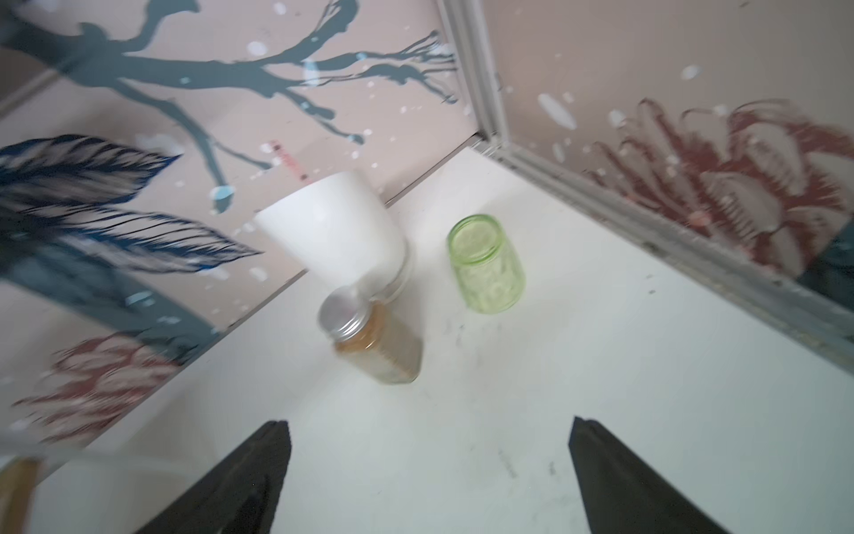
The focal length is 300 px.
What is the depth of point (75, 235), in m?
0.379
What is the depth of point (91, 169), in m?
0.355
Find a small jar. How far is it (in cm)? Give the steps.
Position in the image: (378, 343)
Edge pixels: (354, 365), (388, 310)
Apparent size = √((388 - 354)² + (365 - 310)²) = 65 px
True size ≈ 5.4 cm
Depth = focal length · true size / apparent size = 300 · 5.4 / 65 = 24.9 cm
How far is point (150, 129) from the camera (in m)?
0.362
